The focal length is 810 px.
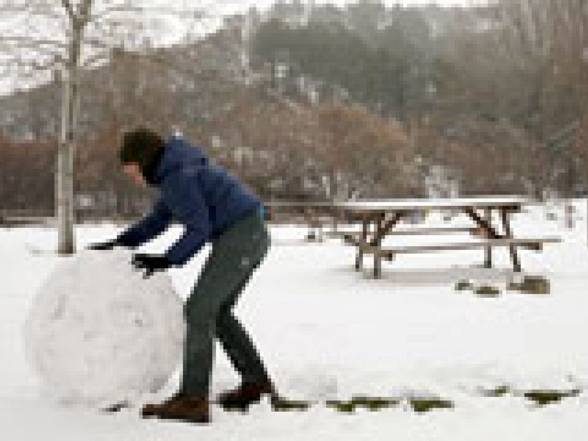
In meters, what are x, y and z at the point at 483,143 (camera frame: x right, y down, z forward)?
(9.29, -3.78, 39.52)

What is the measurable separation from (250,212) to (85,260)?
0.90 meters

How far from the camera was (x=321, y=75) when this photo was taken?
64528 mm

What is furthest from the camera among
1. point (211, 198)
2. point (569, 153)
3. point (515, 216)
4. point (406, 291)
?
point (569, 153)

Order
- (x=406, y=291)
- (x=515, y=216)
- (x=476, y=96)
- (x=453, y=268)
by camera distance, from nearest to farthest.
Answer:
(x=406, y=291)
(x=453, y=268)
(x=515, y=216)
(x=476, y=96)

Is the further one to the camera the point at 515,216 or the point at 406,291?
the point at 515,216

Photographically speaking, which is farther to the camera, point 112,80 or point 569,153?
point 569,153

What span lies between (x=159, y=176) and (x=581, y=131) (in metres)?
14.4

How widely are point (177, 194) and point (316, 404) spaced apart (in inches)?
52.1

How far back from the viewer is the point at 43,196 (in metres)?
42.9

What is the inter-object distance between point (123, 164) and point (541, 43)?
43.8 meters

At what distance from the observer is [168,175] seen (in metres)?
3.80

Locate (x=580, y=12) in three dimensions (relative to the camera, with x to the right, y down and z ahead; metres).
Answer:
(9.66, -7.00, 26.99)

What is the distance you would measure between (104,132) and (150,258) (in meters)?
29.1

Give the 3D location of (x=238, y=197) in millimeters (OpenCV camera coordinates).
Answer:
(-267, -112, 3944)

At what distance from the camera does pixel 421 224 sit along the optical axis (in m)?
24.2

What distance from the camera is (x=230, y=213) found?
3.91 m

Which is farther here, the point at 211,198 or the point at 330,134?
the point at 330,134

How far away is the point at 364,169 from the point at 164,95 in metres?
9.35

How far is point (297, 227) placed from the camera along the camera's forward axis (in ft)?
73.2

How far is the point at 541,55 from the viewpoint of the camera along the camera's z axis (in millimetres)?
43074

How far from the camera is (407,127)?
1921 inches

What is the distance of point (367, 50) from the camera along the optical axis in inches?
2539
